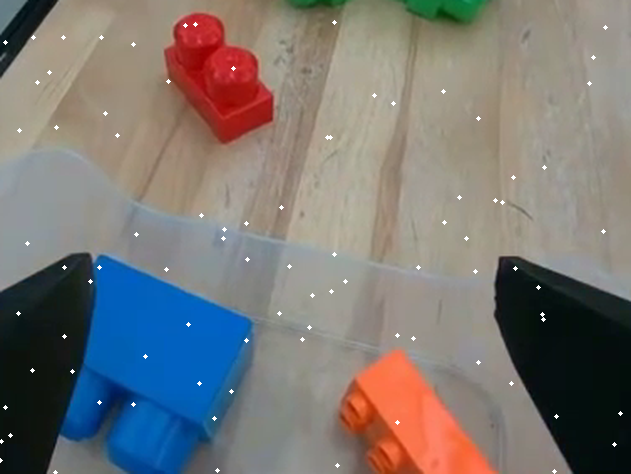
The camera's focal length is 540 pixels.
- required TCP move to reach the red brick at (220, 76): 24 millimeters left, 14 millimeters up, 166 millimeters forward
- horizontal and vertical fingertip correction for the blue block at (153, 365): 41 millimeters left, 61 millimeters down
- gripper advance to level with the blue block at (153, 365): 48 millimeters
